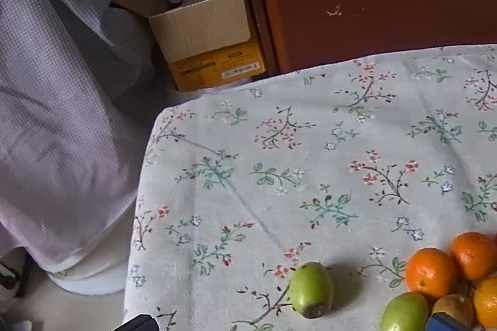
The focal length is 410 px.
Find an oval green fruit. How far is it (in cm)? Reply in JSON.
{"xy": [312, 290], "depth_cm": 24.3}
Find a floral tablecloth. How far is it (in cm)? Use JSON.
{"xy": [348, 147], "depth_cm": 34.2}
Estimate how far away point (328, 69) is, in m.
0.400
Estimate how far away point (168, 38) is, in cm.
47.8
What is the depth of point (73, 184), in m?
0.513
